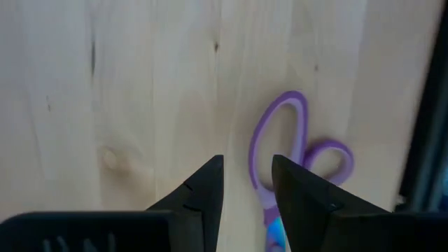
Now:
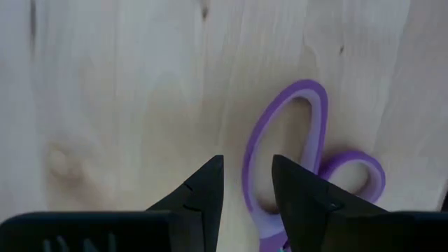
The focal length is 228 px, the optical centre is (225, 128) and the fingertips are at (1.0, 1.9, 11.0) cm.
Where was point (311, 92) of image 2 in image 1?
[295, 100]
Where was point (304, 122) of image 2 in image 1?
[292, 121]
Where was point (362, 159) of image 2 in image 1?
[336, 147]
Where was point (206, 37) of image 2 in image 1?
[218, 65]
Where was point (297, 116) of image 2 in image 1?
[287, 117]
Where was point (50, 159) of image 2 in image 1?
[104, 157]
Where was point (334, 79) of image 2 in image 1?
[312, 88]
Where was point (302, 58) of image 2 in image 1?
[287, 75]
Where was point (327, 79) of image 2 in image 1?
[307, 89]
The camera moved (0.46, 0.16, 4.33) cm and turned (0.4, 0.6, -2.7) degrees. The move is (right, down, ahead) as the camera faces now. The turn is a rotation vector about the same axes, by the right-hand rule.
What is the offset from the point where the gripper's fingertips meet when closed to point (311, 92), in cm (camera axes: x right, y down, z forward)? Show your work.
In image 1: (295, 100)
Lens distortion: small
Corrected for the turn = (295, 100) rotated by (-0.4, -0.6, 2.7) degrees = (294, 105)
Parallax in x = 294 − 311 = -17 px
Pixels from centre = 294 − 225 = 69 px
Depth = (focal length × move right − pixels from centre × move ahead) ÷ parallax = (228 × 0.46 − 69 × 4.33) ÷ (-17) = (104.88 − 298.77) ÷ (-17) = -193.89 ÷ (-17) = 11.4 cm
Right of the camera = (x − centre x) × depth ÷ focal length = (311 − 225) × 11.4 ÷ 228 = 4.3 cm
Down from the camera = (y − centre y) × depth ÷ focal length = (92 − 128) × 11.4 ÷ 228 = -1.8 cm
From the fingertips = (right, down, depth) − fingertips = (4.3, -1.8, 11.4) − (1.0, 1.9, 11.0) = (3.3, -3.7, 0.4) cm
Between the fingers? no
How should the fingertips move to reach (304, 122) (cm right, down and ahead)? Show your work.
In image 1: (292, 121)
Lens distortion: small, but the shift is too small to rely on once the turn is undone
Estimated depth ≈ 11.6 cm
Right of the camera = (x − centre x) × depth ÷ focal length = (304 − 225) × 11.6 ÷ 228 = 4.0 cm
Down from the camera = (y − centre y) × depth ÷ focal length = (122 − 128) × 11.6 ÷ 228 = -0.3 cm
From the fingertips = (right, down, depth) − fingertips = (4.0, -0.3, 11.6) − (1.0, 1.9, 11.0) = (3.0, -2.2, 0.6) cm
Between the fingers? no
